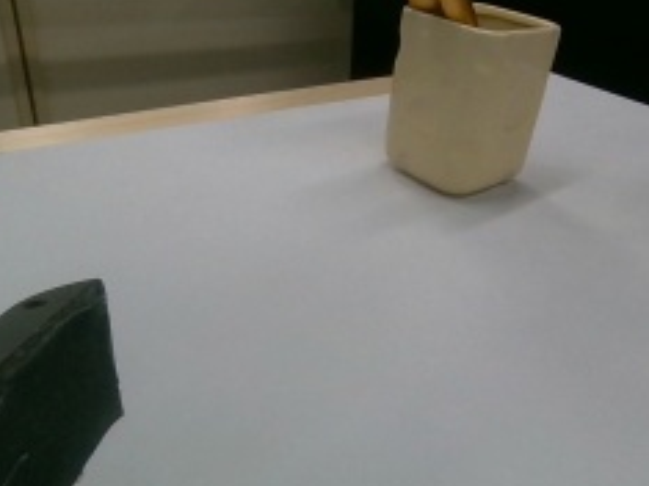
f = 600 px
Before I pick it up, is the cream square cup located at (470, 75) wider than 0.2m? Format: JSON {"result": false}
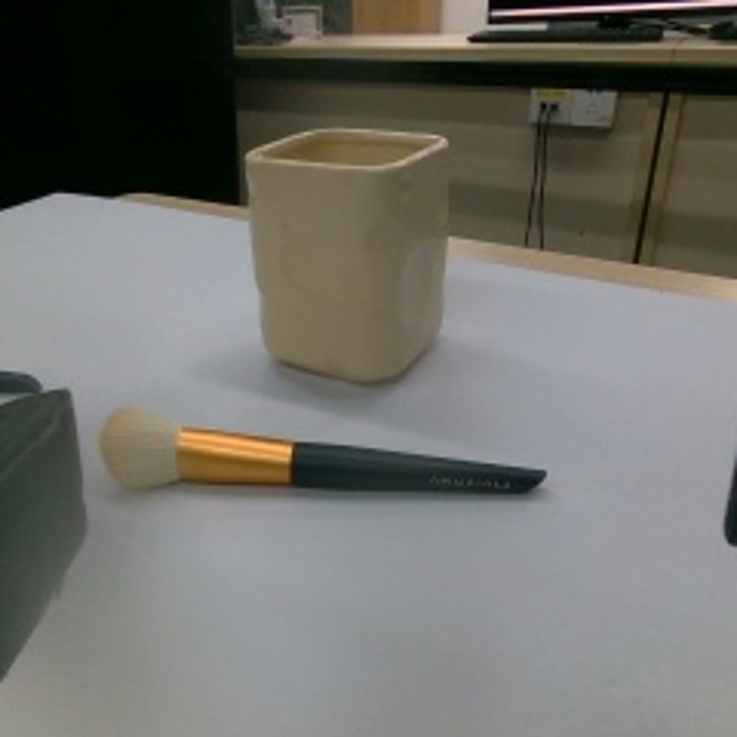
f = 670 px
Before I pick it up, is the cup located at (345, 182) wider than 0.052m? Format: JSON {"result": true}
